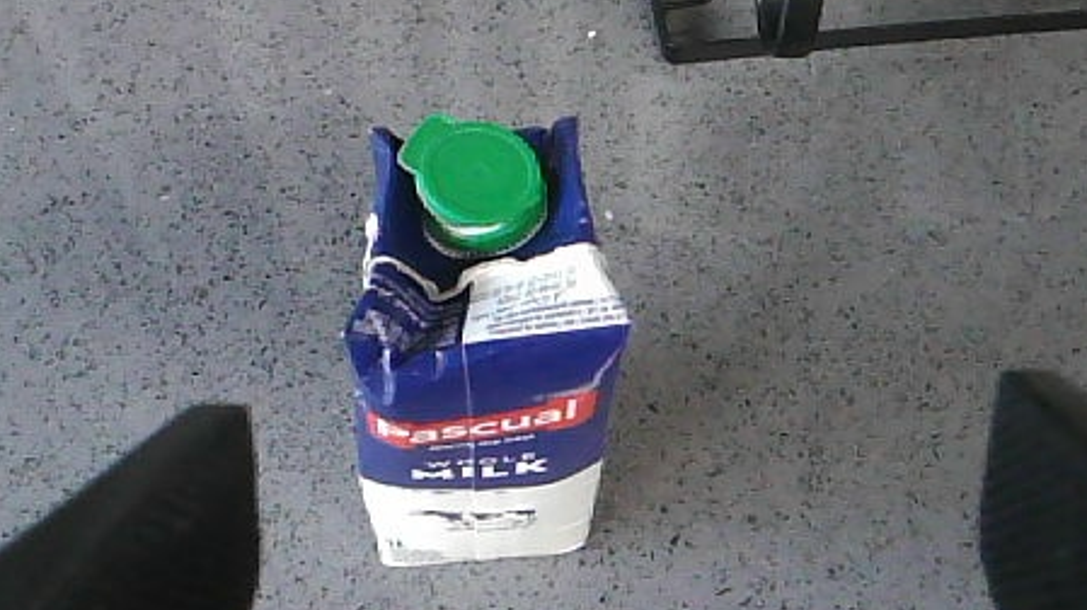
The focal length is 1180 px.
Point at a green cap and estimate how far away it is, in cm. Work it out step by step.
Location: (473, 165)
Edge pixels: (448, 116), (509, 248)
Size in the image = √((509 - 448)² + (248 - 116)²) = 145 px
Real size ≈ 3.7 cm
Distance from the camera = focal length × real size / size in the image = 1180 × 3.7 / 145 = 30.1 cm
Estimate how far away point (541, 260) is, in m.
0.28
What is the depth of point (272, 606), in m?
0.42
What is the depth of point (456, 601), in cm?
43.0
